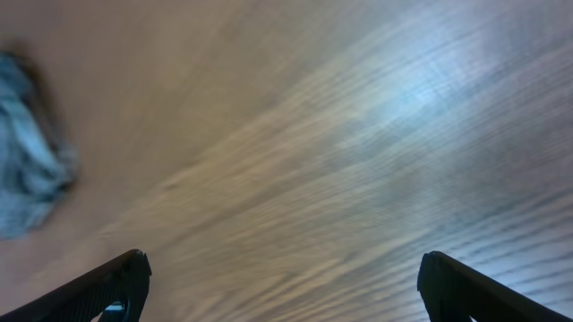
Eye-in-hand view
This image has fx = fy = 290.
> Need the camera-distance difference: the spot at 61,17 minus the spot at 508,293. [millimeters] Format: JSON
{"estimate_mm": 415}
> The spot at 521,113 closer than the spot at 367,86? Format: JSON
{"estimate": true}
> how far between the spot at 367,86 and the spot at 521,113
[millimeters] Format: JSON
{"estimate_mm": 111}
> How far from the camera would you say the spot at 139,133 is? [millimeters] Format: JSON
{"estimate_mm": 414}
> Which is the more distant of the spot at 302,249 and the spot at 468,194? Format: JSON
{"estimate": "spot at 302,249"}
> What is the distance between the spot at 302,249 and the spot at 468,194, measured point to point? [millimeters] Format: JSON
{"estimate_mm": 162}
